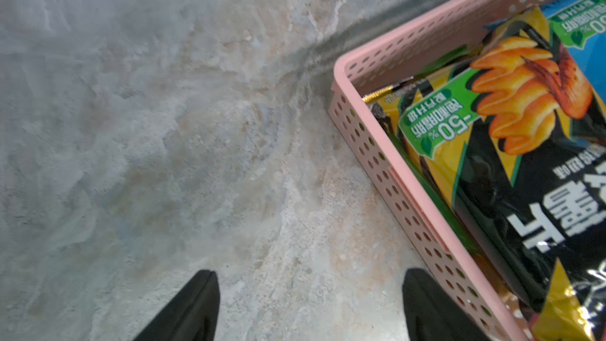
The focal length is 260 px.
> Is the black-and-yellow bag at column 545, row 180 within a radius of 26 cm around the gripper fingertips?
yes
